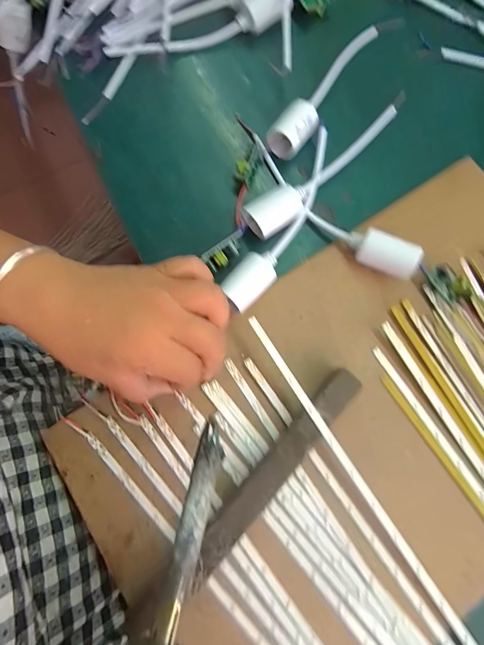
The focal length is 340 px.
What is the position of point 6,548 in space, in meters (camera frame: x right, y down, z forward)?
(-0.126, 0.118, 0.189)

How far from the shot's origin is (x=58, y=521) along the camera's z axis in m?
0.257

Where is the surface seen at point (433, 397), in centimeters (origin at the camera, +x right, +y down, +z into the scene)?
(14.7, 5.6, 27.4)

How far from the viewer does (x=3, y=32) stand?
28.9 cm

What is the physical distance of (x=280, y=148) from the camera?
0.956ft

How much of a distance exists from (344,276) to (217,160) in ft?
0.493

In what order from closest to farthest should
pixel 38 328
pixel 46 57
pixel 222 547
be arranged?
pixel 38 328 → pixel 222 547 → pixel 46 57

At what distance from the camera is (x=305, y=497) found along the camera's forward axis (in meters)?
0.260

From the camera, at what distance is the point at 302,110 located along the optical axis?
0.915 feet

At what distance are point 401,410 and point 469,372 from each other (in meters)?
0.061

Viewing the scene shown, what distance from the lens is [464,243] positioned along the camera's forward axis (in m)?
0.304

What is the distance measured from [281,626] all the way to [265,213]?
0.292 meters

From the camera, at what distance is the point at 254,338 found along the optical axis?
27.1 cm

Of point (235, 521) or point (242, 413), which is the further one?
point (242, 413)

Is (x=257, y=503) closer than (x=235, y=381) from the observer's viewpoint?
Yes

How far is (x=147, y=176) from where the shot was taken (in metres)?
0.284

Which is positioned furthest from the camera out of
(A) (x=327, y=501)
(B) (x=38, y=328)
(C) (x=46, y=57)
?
(C) (x=46, y=57)

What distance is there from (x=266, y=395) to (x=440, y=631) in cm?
18.9

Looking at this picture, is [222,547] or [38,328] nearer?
[38,328]

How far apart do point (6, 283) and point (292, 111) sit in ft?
0.836

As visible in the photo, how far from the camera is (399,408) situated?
0.275 m

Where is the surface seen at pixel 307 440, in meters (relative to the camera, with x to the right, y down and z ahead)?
(0.045, 0.081, 0.248)

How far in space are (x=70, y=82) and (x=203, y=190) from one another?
0.168 m
